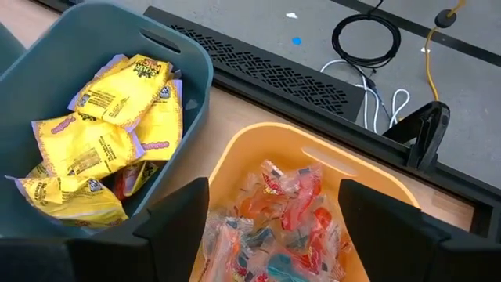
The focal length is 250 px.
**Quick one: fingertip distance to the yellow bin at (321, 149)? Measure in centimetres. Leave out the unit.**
8.7

